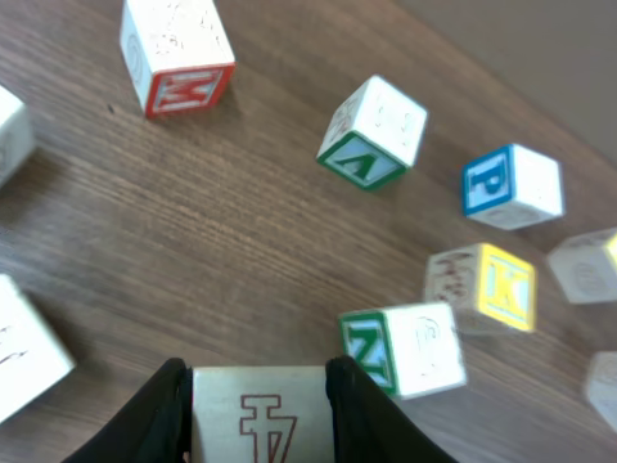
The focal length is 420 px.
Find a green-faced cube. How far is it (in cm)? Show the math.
Position in the image: (368, 152)
Endpoints: (350, 179), (401, 93)
Size in the image = sqrt((401 - 350)^2 + (179 - 93)^2) = 100 px
Real size: about 4.1 cm
Depth = focal length * real size / size in the image = 420 * 4.1 / 100 = 17.2 cm
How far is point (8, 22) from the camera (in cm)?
14.9
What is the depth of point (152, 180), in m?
0.15
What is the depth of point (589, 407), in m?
0.21
